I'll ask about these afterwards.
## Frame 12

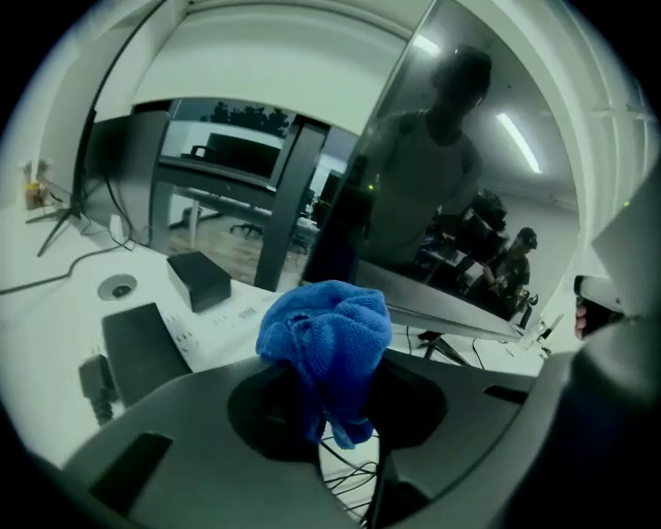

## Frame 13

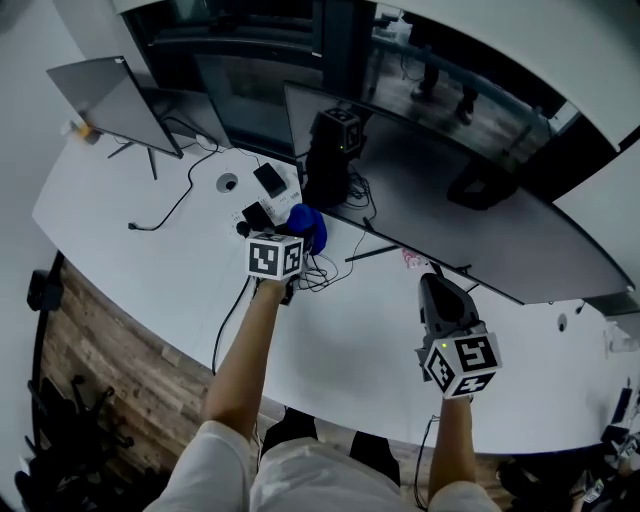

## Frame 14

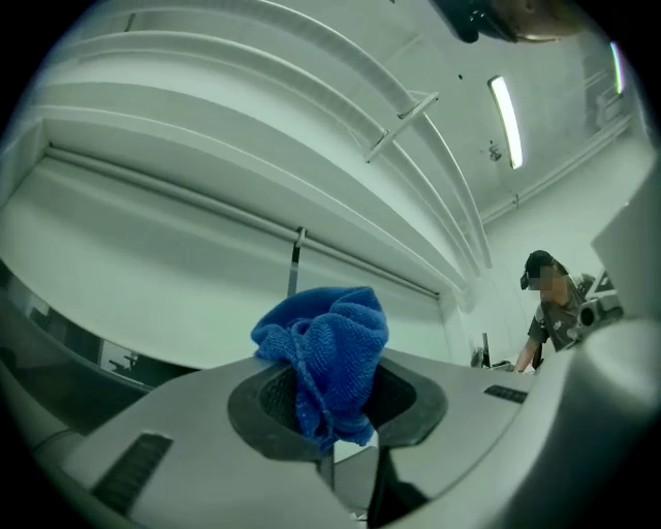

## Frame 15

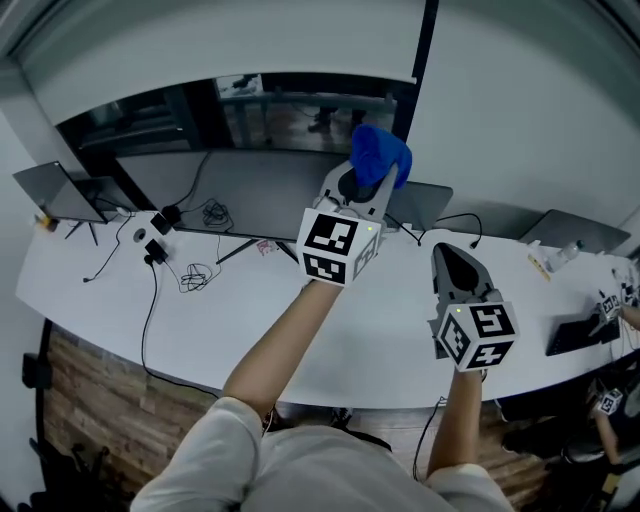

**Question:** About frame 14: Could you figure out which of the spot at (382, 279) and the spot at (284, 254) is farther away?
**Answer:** The spot at (382, 279).

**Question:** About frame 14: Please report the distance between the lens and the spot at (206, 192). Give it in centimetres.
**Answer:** 53.3cm.

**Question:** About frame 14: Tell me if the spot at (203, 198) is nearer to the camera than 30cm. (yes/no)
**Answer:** No.

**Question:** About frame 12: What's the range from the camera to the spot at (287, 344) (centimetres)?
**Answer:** 7.4cm.

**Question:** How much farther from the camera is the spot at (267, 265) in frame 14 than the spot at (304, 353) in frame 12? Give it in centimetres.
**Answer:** 55.4cm.

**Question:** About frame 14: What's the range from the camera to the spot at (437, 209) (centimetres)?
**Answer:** 90.5cm.

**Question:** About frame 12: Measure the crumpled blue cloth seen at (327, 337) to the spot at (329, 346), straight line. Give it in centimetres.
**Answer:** 0.5cm.

